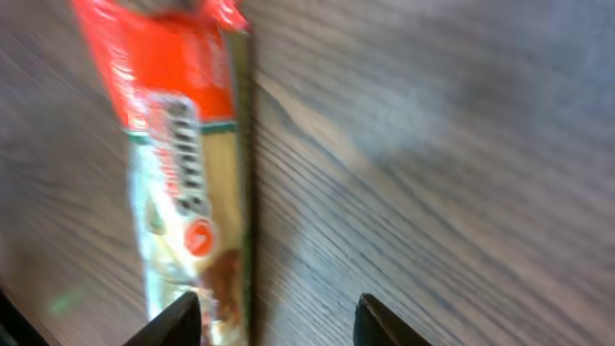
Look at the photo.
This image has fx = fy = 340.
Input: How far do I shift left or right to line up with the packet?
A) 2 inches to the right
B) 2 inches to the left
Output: B
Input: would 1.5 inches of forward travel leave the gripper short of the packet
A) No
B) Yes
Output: B
